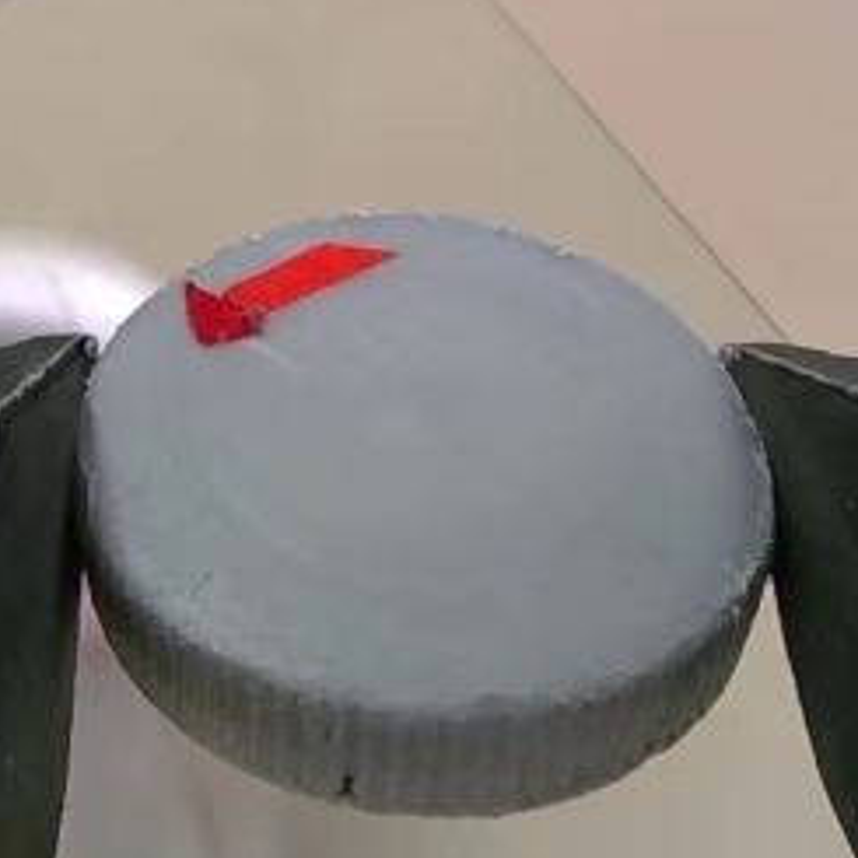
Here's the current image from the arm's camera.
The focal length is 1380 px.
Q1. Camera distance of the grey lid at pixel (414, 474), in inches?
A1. It's 3.6 inches away.

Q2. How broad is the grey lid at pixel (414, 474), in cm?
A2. Probably around 4.5 centimeters.

